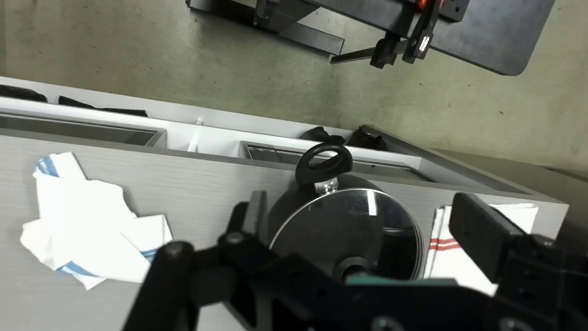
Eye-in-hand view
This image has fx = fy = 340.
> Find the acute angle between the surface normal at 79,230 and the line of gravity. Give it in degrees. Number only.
38
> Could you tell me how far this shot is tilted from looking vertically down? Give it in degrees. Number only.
17
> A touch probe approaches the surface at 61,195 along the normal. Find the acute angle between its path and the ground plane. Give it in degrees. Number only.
85
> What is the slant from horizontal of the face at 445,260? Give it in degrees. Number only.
4
